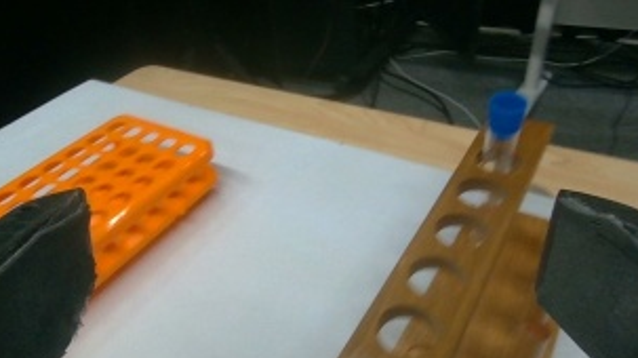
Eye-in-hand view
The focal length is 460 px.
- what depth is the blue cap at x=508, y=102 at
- 21 centimetres
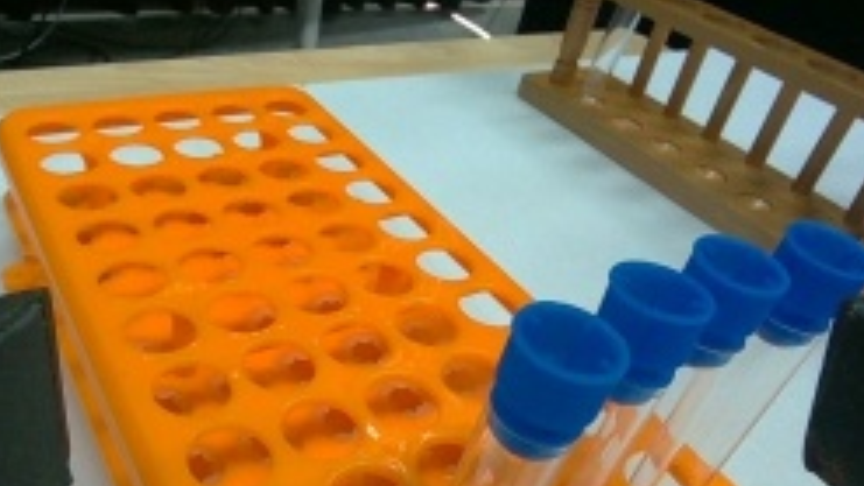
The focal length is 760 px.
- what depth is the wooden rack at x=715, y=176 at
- 40 centimetres
